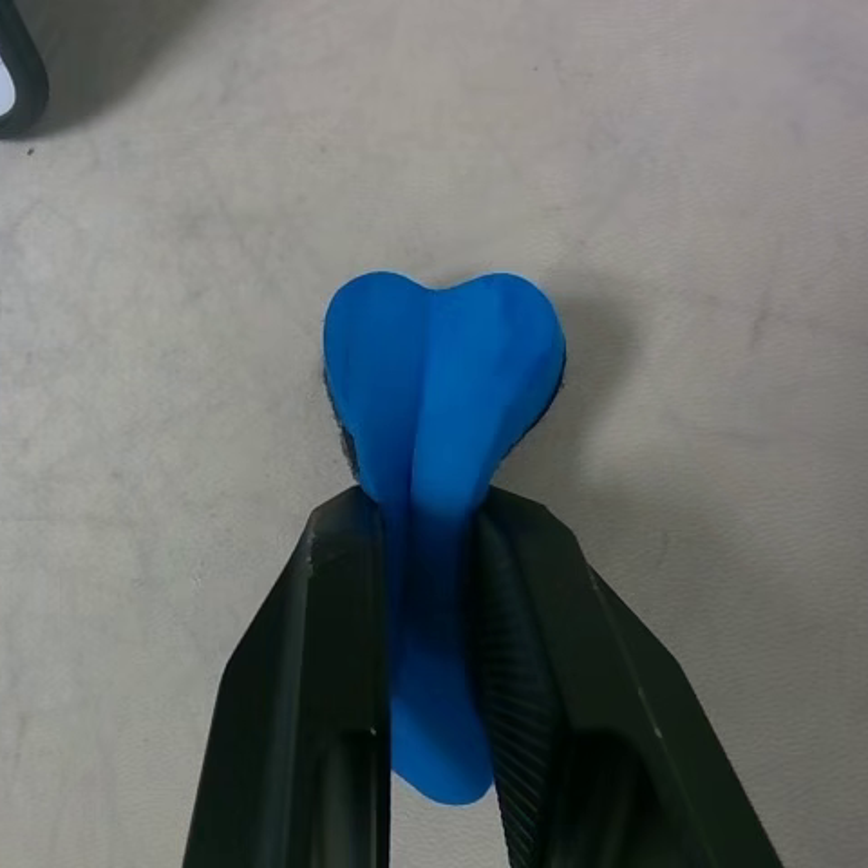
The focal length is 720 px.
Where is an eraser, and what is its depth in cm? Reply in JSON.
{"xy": [442, 389], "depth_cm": 9.2}
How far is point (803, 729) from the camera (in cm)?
10.2
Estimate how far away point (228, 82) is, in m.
0.129
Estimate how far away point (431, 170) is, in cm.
12.3
